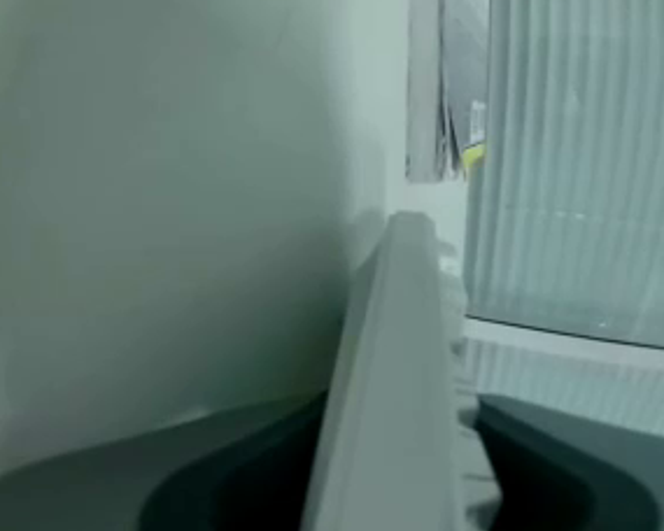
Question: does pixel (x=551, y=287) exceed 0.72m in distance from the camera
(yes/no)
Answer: No.

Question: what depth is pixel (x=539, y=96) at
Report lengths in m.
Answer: Approx. 0.294m.

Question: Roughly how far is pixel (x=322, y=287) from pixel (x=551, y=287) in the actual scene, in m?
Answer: Approx. 0.375m.

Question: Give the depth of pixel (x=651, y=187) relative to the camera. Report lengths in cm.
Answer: Approx. 27.1cm.

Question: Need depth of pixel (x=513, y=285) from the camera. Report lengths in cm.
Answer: Approx. 40.3cm.

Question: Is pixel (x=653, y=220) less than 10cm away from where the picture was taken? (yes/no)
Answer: No.

